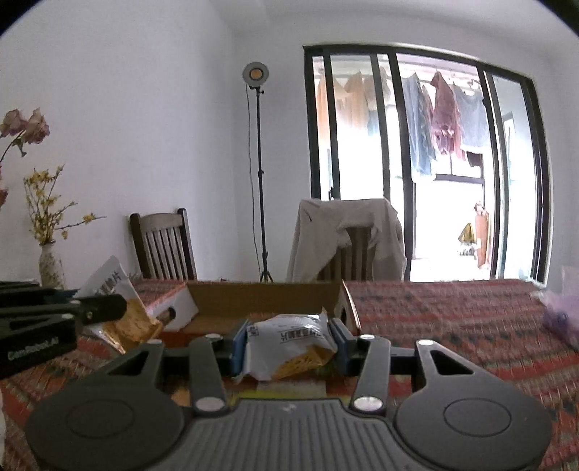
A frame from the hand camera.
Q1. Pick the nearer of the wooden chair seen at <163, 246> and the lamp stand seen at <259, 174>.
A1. The wooden chair.

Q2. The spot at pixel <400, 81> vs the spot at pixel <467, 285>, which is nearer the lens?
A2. The spot at pixel <467, 285>.

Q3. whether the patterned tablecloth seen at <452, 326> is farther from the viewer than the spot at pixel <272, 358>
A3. Yes.

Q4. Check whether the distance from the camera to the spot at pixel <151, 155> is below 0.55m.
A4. No.

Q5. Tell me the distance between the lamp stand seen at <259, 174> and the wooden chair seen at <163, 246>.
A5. About 0.89m.

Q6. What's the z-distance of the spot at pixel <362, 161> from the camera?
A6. About 2.02m.

